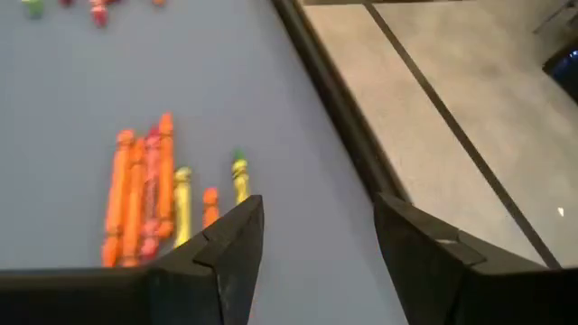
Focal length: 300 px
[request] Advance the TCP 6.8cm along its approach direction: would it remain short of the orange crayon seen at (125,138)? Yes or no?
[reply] yes
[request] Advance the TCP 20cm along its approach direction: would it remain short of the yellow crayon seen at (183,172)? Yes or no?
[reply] no
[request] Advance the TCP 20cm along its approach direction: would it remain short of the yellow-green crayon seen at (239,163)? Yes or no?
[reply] no
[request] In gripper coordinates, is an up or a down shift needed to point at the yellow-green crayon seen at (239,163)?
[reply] You'd move down.
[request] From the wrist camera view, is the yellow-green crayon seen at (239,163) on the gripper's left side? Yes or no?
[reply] yes
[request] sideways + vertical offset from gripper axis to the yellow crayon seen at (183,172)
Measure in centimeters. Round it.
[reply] Go 8cm left and 2cm down.
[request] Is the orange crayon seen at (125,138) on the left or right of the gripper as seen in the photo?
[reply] Looks like left.
